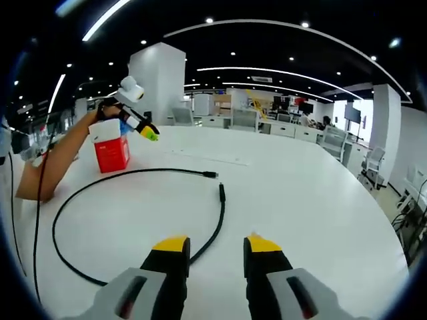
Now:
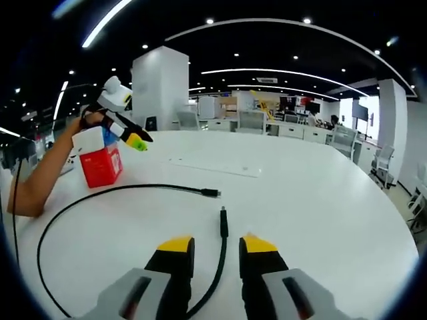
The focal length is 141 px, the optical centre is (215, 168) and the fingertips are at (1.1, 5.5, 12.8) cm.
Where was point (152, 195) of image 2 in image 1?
[159, 178]
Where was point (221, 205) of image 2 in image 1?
[219, 182]
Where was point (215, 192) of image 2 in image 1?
[214, 174]
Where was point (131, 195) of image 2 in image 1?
[141, 178]
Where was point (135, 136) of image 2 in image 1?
[148, 128]
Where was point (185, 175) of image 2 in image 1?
[187, 162]
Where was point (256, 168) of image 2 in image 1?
[249, 160]
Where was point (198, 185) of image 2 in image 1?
[199, 169]
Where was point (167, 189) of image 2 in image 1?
[173, 172]
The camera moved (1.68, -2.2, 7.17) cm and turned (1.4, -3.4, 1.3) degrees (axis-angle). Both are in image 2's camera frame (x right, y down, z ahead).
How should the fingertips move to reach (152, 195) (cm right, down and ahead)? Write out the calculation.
Match in image 1: (159, 178)
Lens distortion: too large to triangulate
Depth: about 25.0 cm
Right of the camera: about -12.1 cm
Down from the camera: about 5.1 cm
Offset = (right, down, depth) - fingertips = (-12.1, 5.1, 25.0) - (1.1, 5.5, 12.8) = (-13.2, -0.4, 12.2) cm
Would the fingertips close on that exact spot? no
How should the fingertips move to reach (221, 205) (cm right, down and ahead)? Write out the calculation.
Match in image 1: (219, 182)
Lens distortion: small
Corrected for the turn = (219, 182) rotated by (-1.4, 3.4, -1.3) degrees = (228, 185)
Shift in y = 185 - 205 = -20 px
Pixels from centre = 185 - 168 = 17 px
Depth = (focal length * move down - pixels from centre * move ahead) / shift = (141 * (-2.2) - 17 * 7.17) / (-20) = (-310.2 - 121.89) / (-20) = -432.09 / (-20) = 21.6 cm
Right of the camera = (x - centre x) * depth / focal length = (221 - 215) * 21.6 / 141 = 0.9 cm
Down from the camera = (y - centre y) * depth / focal length = (205 - 168) * 21.6 / 141 = 5.7 cm
Offset = (right, down, depth) - fingertips = (0.9, 5.7, 21.6) - (1.1, 5.5, 12.8) = (-0.2, 0.2, 8.8) cm
Would the fingertips close on that exact spot? no
